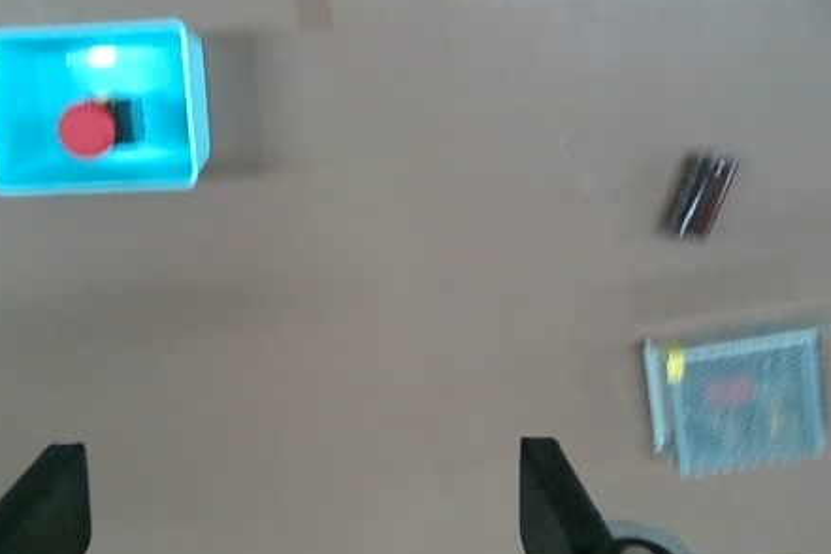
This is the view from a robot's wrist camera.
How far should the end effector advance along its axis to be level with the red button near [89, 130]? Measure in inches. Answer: ~13.0in
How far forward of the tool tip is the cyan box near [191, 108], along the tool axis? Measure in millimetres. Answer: ~336mm
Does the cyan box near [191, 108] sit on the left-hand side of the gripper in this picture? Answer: Yes
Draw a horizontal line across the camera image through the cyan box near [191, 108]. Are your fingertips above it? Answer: No
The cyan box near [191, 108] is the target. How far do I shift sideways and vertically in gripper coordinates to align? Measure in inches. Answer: 3.9in left and 3.2in up
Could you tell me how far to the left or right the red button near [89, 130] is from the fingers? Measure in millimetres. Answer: 168mm left
